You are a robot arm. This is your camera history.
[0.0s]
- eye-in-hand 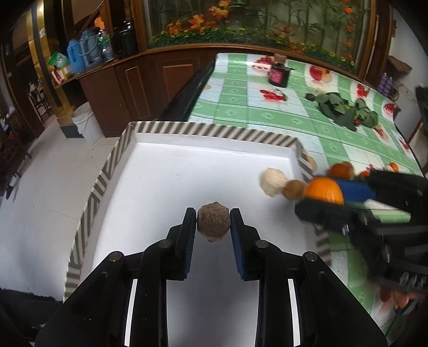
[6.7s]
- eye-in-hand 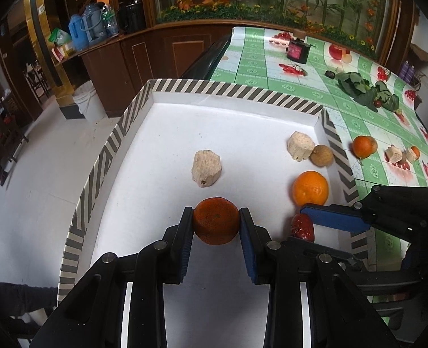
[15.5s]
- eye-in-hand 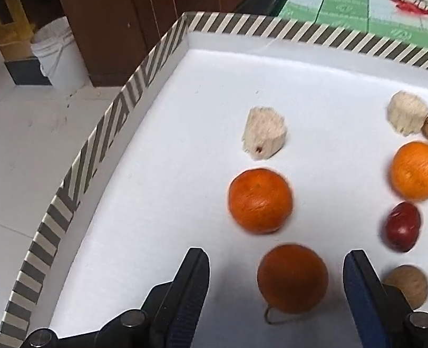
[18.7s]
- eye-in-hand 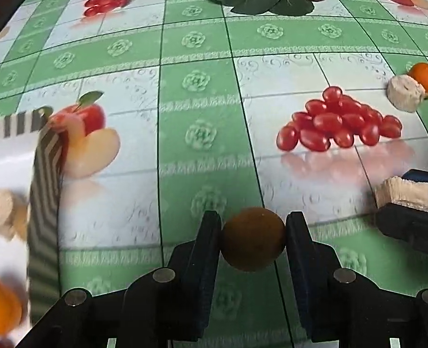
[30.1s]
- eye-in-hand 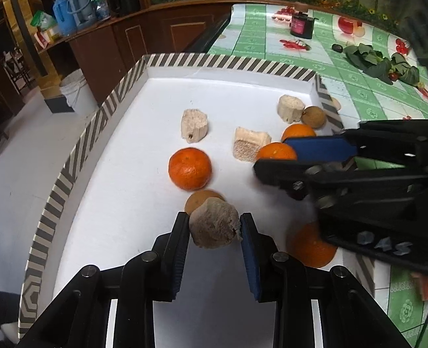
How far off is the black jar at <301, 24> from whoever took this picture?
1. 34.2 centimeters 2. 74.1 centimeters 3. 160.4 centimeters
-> 1. 34.2 centimeters
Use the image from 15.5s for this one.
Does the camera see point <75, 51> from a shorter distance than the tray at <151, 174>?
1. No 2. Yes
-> 1. No
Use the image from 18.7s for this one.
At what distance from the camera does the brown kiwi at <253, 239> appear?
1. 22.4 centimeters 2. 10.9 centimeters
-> 2. 10.9 centimeters
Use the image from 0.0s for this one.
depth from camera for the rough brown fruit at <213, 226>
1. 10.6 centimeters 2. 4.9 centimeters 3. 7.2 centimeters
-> 1. 10.6 centimeters
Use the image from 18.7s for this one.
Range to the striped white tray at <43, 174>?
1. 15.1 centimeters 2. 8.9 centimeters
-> 1. 15.1 centimeters
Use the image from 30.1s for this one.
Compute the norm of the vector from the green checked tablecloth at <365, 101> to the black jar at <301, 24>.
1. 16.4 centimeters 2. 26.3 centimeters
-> 2. 26.3 centimeters
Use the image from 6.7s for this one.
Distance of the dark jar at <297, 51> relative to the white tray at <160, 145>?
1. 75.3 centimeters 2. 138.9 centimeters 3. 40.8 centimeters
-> 3. 40.8 centimeters
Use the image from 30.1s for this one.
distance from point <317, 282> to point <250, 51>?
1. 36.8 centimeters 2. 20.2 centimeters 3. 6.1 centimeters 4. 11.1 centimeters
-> 1. 36.8 centimeters
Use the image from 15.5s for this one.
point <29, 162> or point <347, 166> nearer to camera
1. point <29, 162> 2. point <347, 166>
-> 2. point <347, 166>
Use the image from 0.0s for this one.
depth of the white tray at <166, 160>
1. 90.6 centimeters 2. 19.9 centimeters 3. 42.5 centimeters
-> 2. 19.9 centimeters
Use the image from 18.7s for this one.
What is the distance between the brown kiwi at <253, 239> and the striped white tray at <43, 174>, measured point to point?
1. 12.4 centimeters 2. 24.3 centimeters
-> 1. 12.4 centimeters
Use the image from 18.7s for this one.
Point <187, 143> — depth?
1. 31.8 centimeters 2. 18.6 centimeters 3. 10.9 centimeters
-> 2. 18.6 centimeters
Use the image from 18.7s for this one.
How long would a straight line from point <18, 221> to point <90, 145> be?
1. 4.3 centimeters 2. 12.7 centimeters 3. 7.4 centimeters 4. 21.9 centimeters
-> 3. 7.4 centimeters
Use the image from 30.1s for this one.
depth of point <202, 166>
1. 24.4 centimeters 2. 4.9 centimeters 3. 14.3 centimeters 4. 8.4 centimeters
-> 3. 14.3 centimeters
